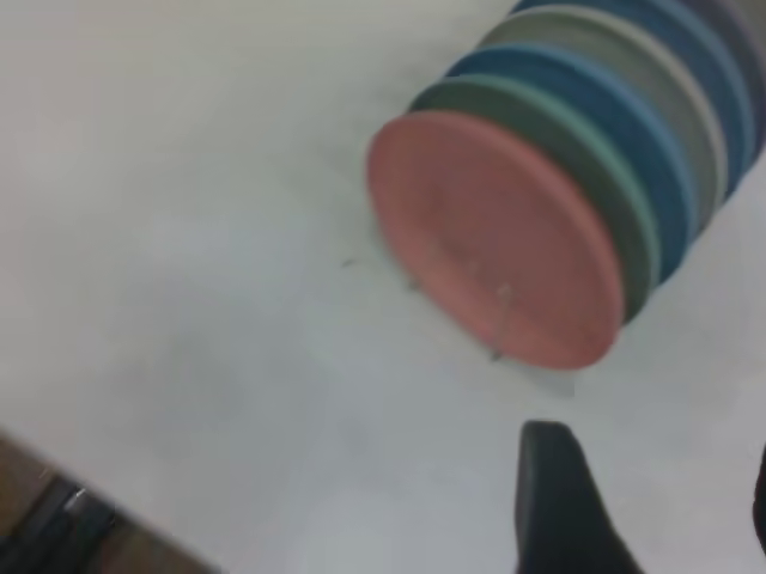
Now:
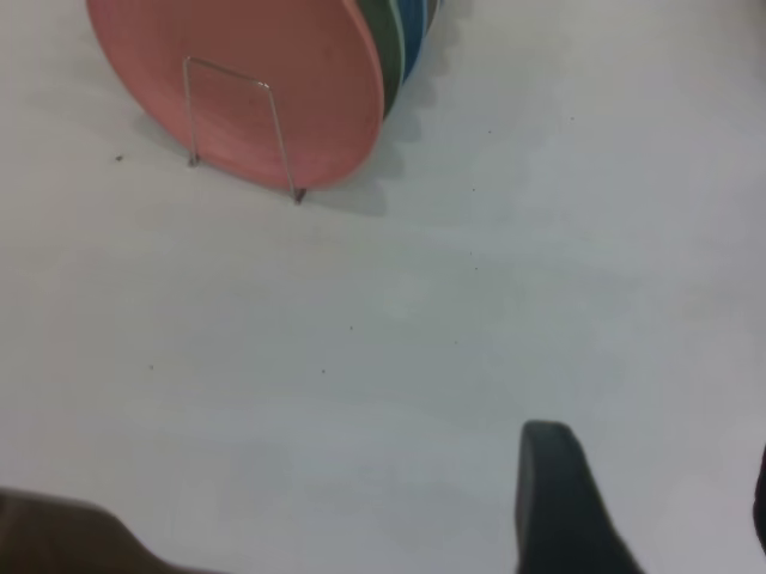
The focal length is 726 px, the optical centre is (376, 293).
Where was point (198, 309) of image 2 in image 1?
[374, 440]
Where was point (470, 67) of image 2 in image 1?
[711, 264]
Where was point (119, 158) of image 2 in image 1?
[349, 262]
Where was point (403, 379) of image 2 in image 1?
out of view
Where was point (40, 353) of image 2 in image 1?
[234, 436]
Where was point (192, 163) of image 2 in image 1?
[410, 286]
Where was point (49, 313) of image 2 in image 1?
[251, 400]
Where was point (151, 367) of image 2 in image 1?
[320, 485]
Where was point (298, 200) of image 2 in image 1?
[494, 358]
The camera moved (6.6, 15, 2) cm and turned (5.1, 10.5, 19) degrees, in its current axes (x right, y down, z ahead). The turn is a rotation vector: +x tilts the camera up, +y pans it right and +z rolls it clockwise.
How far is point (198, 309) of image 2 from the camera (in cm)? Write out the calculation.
Match in image 1: (374, 440)
Lens distortion: small
Without the rotation = (374, 440) rotated by (-5.1, -10.5, -19) degrees = (301, 524)
Shift in y = 524 - 309 = 215 px
Pixels from centre = 524 - 293 = 231 px
Depth = (focal length * move down - pixels from centre * move ahead) / shift = (726 * 15 - 231 * 2) / 215 = (10890 - 462) / 215 = 10428 / 215 = 48.5 cm
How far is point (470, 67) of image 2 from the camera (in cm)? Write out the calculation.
Match in image 1: (711, 264)
Lens distortion: small
Without the rotation = (711, 264) rotated by (-5.1, -10.5, -19) degrees = (546, 248)
Shift in y = 248 - 67 = 181 px
Pixels from centre = 248 - 293 = -45 px
Depth = (focal length * move down - pixels from centre * move ahead) / shift = (726 * 15 - (-45) * 2) / 181 = (10890 - (-90)) / 181 = 10980 / 181 = 60.7 cm
